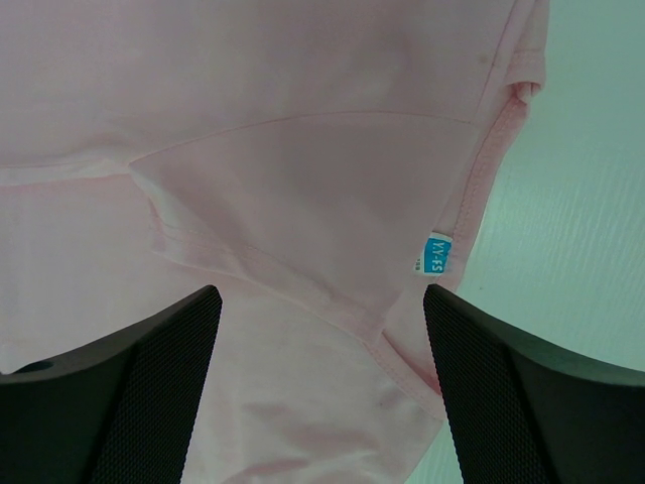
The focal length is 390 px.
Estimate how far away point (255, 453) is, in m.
0.268
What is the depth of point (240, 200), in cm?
22.0
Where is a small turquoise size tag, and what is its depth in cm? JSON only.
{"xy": [435, 253], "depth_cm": 21.4}
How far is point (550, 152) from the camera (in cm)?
19.9
